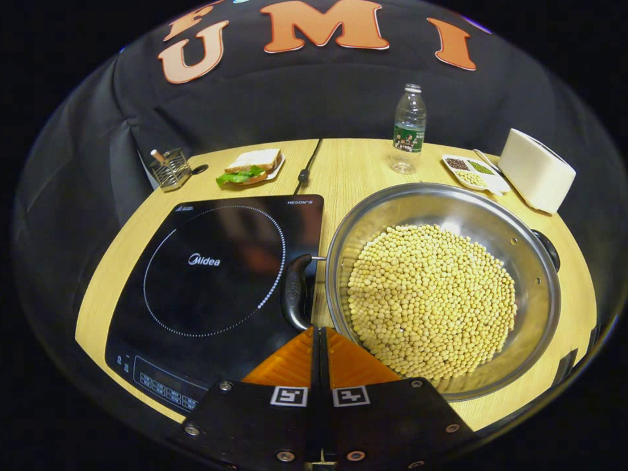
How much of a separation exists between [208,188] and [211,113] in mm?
397

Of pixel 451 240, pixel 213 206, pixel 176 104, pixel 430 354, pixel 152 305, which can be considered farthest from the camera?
pixel 176 104

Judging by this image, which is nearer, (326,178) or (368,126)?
(326,178)

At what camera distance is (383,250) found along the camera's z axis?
0.239 meters

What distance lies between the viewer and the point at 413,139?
321 mm

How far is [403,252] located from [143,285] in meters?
0.322

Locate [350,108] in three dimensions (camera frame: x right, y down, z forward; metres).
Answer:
(0.107, -0.422, 0.508)

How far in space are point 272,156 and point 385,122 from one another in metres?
0.379

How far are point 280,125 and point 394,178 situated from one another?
0.427 meters

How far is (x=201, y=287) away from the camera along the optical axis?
186mm

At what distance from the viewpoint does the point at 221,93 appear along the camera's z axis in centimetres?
48.2

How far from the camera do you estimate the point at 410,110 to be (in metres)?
0.283

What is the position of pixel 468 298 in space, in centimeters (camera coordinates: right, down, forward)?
(17.5, 8.0, 18.1)

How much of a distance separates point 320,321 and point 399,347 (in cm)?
8.4

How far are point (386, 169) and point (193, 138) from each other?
714 millimetres

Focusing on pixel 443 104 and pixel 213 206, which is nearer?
pixel 213 206

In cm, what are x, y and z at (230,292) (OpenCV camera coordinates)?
(-7.9, 6.0, 18.2)

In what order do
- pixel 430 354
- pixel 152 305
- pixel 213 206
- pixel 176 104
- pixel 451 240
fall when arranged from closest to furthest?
pixel 430 354 < pixel 152 305 < pixel 451 240 < pixel 213 206 < pixel 176 104

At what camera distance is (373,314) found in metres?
0.188

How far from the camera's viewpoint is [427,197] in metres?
0.242

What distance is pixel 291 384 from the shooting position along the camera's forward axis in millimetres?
72

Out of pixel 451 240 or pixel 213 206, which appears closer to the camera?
pixel 451 240

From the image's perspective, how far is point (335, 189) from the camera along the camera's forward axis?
0.365 metres
